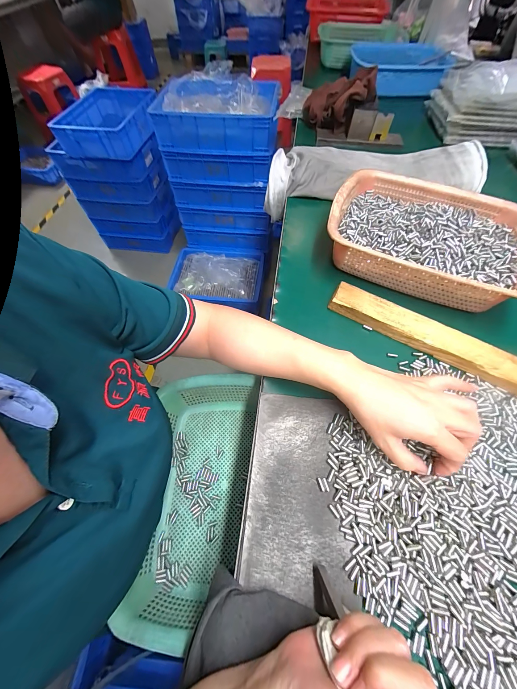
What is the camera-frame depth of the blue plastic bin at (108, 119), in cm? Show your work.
Opposite edges: (48, 124), (153, 125)
Actual span across the line of sight ≈ 42.5 cm
Span in the image = √((153 - 48)² + (125 - 124)²) = 105 px
Focal length ≈ 260 px
Distance = focal length · actual span / span in the image = 260 · 42.5 / 105 = 105.2 cm
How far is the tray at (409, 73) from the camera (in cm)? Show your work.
Opposite edges: (350, 62), (455, 62)
Actual span across the line of sight ≈ 31.4 cm
Span in the image = 455 - 350 = 105 px
Distance = focal length · actual span / span in the image = 260 · 31.4 / 105 = 77.8 cm
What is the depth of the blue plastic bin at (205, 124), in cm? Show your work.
Opposite edges: (148, 112), (277, 116)
Actual span across the line of sight ≈ 43.6 cm
Span in the image = √((277 - 148)² + (116 - 112)²) = 129 px
Distance = focal length · actual span / span in the image = 260 · 43.6 / 129 = 87.9 cm
